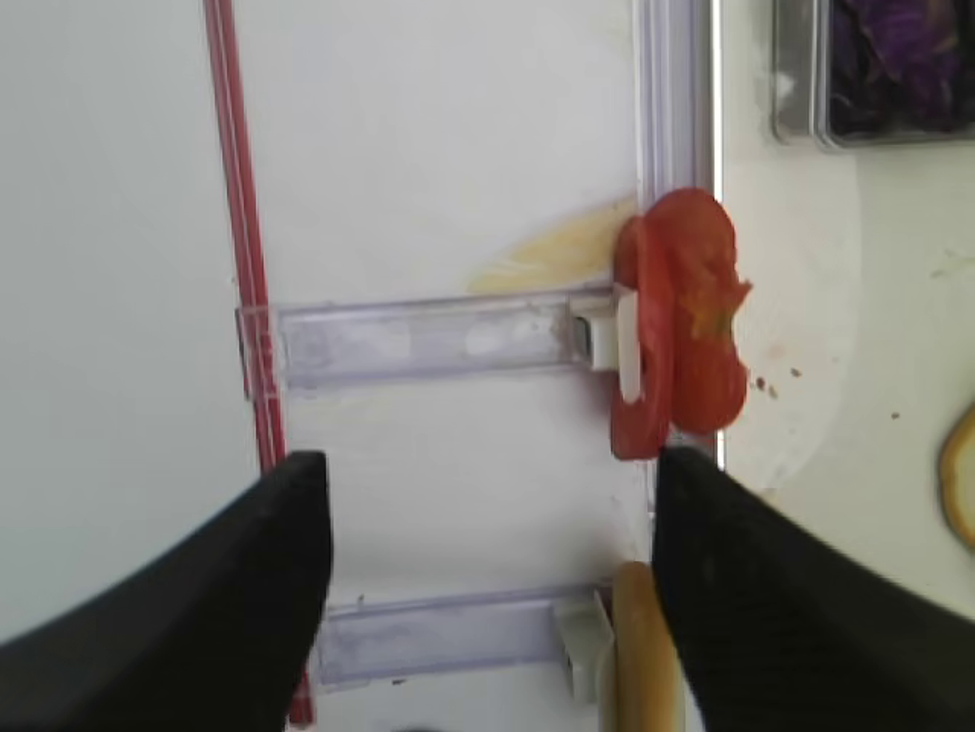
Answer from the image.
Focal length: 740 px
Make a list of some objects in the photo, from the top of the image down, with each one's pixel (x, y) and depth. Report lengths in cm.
red plastic strip: [221, 37]; 28.8 cm
clear plastic container: [805, 54]; 27.4 cm
purple cabbage: [898, 64]; 27.5 cm
red tomato: [696, 237]; 26.3 cm
yellow food piece: [581, 249]; 30.9 cm
red tomato: [640, 429]; 27.3 cm
yellow food piece: [648, 687]; 25.1 cm

